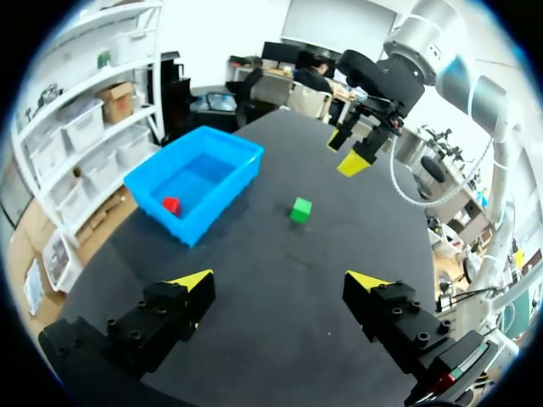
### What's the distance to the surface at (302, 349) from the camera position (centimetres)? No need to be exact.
19 cm

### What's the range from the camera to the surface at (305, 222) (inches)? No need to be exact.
13 in

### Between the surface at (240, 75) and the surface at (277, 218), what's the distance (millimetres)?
2805 mm

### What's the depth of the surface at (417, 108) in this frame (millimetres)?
1871 mm

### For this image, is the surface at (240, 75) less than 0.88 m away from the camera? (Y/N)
N

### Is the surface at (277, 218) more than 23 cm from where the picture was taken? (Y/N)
Y

